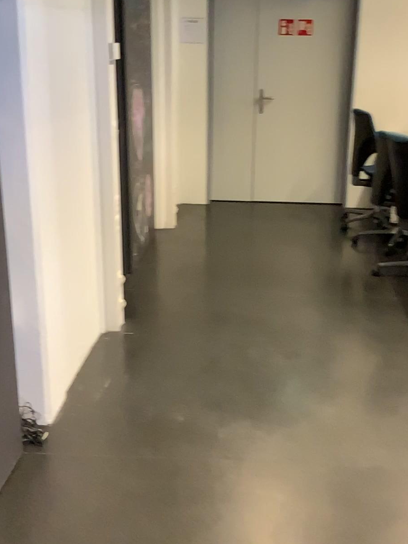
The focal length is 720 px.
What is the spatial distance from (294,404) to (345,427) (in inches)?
11.0

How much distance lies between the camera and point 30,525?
2423 millimetres

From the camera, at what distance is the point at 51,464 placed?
277cm

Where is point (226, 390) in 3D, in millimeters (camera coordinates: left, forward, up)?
(-106, 3331, -547)

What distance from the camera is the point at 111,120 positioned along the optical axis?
381 cm

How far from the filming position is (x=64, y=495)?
258cm

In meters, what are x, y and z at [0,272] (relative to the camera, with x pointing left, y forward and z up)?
(0.69, 2.49, 0.00)

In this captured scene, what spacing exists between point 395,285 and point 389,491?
88.8 inches

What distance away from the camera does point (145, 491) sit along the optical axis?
102 inches

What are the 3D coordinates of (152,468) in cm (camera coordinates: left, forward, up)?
(19, 275, -74)

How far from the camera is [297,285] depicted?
4.66m

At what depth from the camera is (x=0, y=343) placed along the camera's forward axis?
2.50 meters

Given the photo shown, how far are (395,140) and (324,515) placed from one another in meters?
2.87

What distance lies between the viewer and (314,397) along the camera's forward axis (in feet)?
10.7

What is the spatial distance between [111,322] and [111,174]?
2.65ft

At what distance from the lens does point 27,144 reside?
2640 mm
